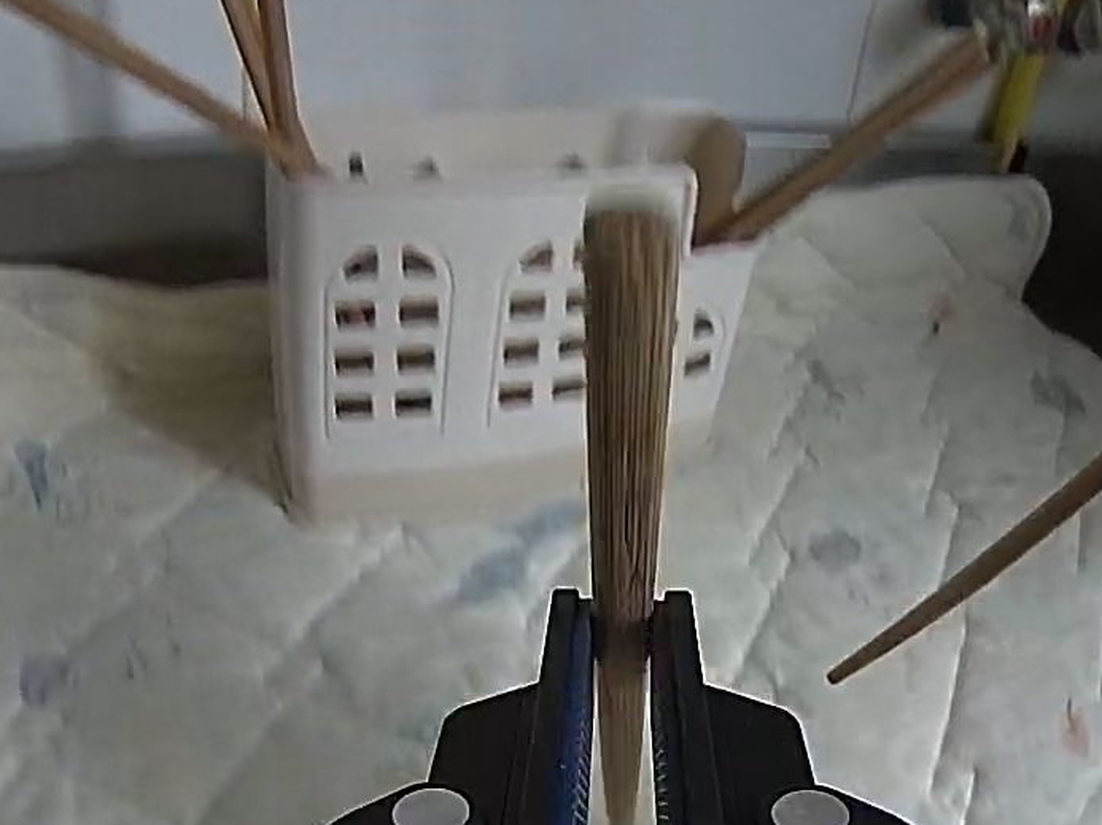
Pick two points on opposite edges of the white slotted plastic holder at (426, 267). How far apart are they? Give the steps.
Real span: about 15.7 cm
Opposite edges: (485, 116), (493, 510)
Apparent span = sqrt((493 - 485)^2 + (510 - 116)^2) = 394 px
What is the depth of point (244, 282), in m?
0.42
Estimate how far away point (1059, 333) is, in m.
0.63
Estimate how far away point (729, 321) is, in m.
0.41
